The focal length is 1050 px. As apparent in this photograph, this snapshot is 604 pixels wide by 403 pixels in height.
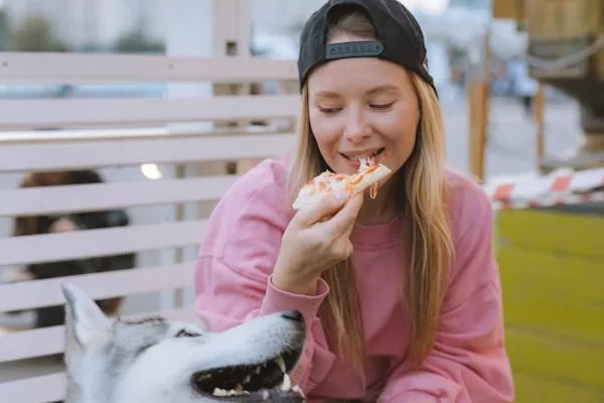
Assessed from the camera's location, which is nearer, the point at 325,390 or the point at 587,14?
the point at 325,390

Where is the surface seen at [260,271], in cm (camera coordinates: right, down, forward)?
(-10, 16, 241)

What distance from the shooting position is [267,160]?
8.75 feet

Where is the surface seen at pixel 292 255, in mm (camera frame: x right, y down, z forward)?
(-19, 108, 2111)

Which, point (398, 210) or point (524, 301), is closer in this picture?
point (398, 210)

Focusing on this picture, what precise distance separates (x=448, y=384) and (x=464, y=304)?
0.21 meters

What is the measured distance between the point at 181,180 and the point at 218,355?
55.1 inches

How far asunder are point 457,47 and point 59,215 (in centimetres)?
2176

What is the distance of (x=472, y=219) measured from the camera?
2633mm

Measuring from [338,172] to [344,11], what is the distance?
36 cm

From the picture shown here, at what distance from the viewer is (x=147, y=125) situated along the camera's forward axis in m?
3.45

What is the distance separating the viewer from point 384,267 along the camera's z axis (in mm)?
2564

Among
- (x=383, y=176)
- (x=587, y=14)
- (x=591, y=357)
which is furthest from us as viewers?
(x=587, y=14)

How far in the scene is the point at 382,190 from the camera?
253 cm

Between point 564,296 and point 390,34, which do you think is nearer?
point 390,34

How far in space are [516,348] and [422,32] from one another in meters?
2.33

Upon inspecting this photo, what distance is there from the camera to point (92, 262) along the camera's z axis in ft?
10.8

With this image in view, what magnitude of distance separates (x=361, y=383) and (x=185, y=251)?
120cm

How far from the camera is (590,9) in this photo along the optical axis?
21.7ft

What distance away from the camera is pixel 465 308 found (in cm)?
261

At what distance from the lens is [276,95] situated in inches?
142

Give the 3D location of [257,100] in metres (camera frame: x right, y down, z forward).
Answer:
(-0.15, -0.34, 3.52)

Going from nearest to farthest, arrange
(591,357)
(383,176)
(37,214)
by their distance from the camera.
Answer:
(383,176) < (37,214) < (591,357)
